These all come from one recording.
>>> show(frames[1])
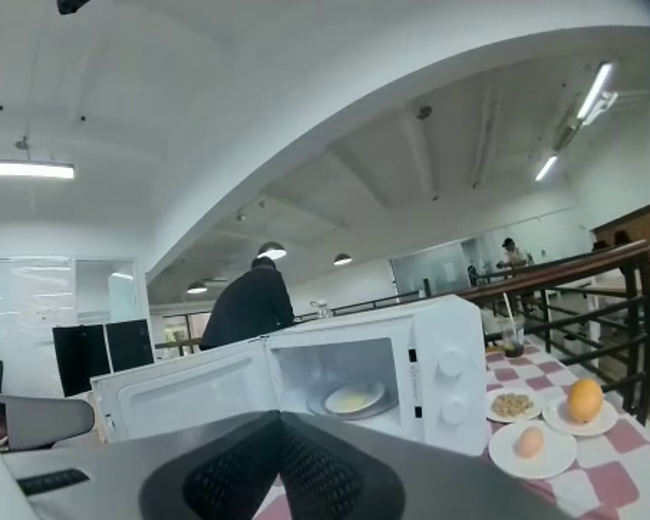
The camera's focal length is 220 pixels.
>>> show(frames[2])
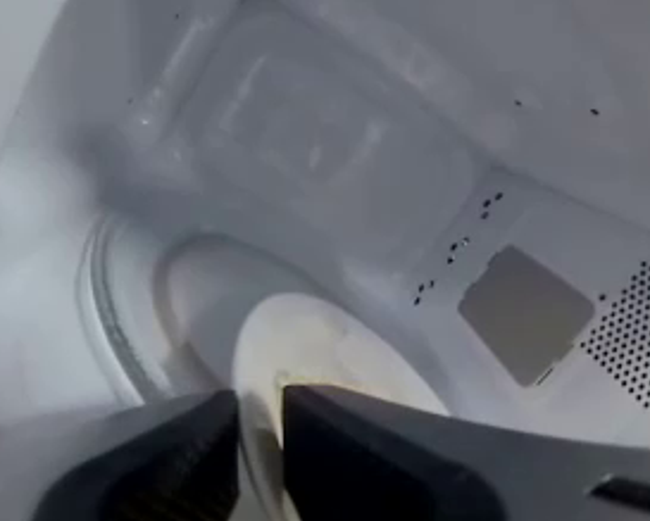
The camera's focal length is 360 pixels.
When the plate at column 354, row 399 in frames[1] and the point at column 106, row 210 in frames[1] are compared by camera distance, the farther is the point at column 106, row 210 in frames[1].
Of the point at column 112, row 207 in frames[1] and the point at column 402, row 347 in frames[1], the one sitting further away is the point at column 112, row 207 in frames[1].
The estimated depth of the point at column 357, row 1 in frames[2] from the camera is 0.19 m.
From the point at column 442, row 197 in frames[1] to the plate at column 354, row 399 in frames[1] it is 5.40 m.
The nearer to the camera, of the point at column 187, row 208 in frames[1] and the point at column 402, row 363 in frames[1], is the point at column 402, row 363 in frames[1].
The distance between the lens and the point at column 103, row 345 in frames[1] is 0.98 m.
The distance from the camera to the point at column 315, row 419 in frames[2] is 0.09 m.
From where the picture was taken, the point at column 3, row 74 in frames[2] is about 0.05 m away.
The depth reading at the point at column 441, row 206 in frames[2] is 0.35 m.
